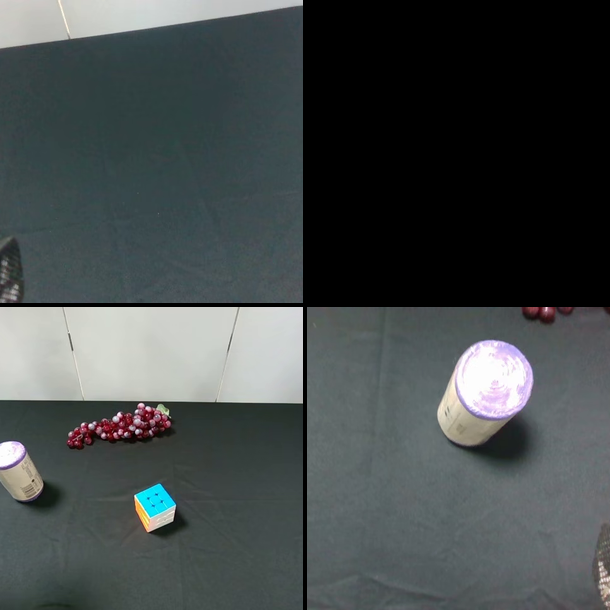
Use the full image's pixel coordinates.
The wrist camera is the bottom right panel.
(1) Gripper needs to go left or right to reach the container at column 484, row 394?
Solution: right
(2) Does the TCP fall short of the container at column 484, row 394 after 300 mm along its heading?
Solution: no
